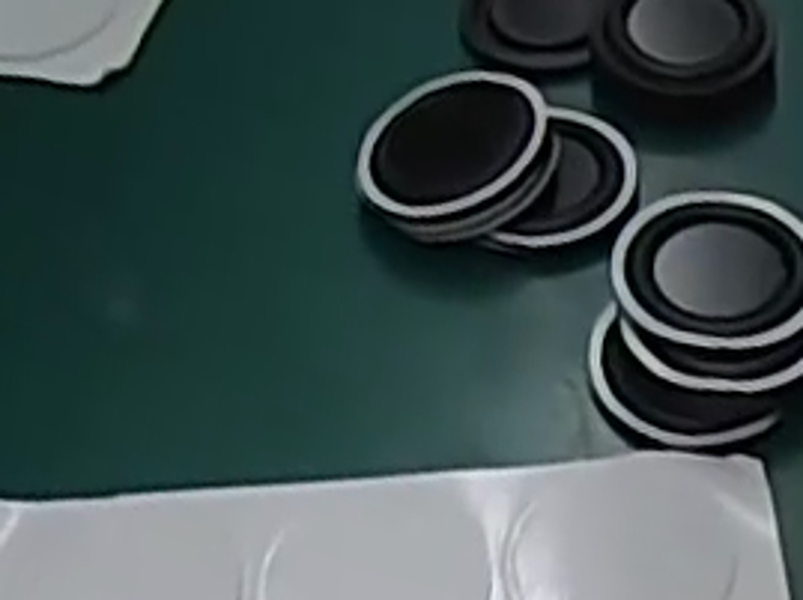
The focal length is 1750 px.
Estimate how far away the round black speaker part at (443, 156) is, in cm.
35.3
